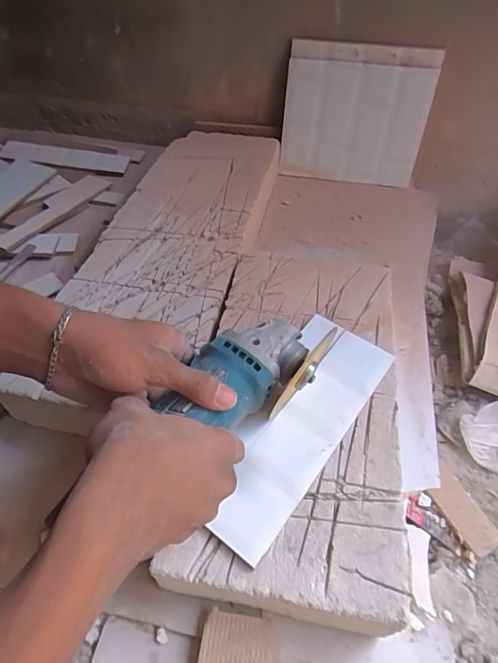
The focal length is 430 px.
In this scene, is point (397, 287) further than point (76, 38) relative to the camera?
No

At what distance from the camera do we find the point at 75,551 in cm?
20.4

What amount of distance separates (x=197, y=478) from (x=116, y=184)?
0.675 meters

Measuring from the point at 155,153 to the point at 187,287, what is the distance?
18.91 inches

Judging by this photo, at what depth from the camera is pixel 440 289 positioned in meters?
0.771

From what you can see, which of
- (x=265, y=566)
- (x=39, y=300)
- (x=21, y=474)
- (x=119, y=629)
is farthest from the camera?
(x=21, y=474)

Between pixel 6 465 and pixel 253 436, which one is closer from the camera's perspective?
pixel 253 436

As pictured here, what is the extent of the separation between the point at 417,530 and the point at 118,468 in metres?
0.433

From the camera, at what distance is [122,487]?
23.0 cm

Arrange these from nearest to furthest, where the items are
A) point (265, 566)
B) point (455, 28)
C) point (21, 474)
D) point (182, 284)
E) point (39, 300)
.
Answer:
point (39, 300), point (265, 566), point (21, 474), point (182, 284), point (455, 28)

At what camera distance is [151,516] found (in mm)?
236

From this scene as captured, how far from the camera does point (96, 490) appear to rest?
0.225 metres

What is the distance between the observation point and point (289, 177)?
806 millimetres

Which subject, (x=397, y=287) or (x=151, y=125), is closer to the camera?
(x=397, y=287)

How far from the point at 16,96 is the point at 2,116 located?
0.071m

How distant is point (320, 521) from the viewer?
35.8cm

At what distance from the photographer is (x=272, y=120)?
0.765 meters

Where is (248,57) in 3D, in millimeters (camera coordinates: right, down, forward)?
(-1, -527, 800)

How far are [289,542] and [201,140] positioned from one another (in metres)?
0.671

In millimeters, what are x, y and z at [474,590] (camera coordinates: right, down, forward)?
(262, 301, 509)

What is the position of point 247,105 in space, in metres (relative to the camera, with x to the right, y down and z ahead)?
(-0.003, -0.424, 0.783)

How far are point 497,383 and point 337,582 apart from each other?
0.461m

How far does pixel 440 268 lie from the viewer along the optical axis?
829mm
